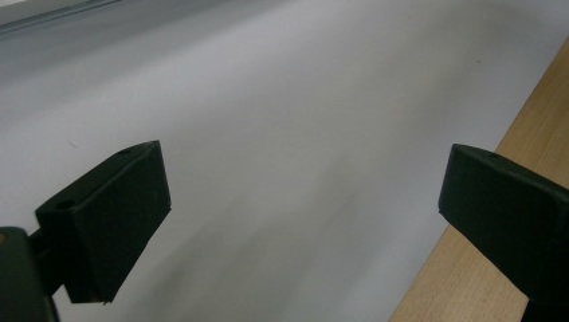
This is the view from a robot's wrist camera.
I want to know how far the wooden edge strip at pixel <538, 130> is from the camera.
roughly 0.203 m
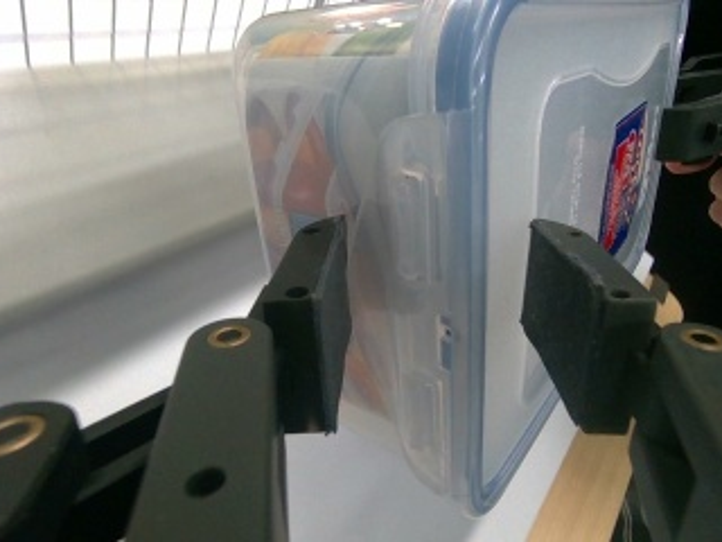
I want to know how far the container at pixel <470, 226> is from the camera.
roughly 0.102 m
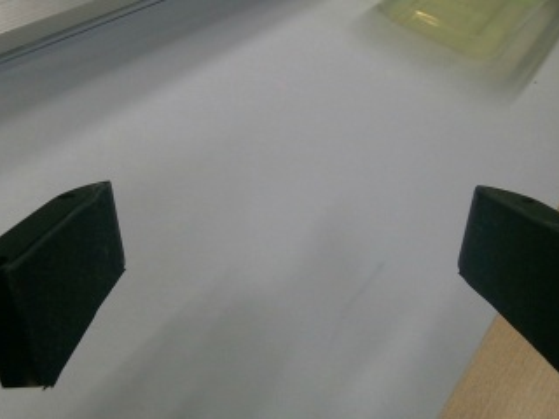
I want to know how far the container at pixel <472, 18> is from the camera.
roughly 0.279 m
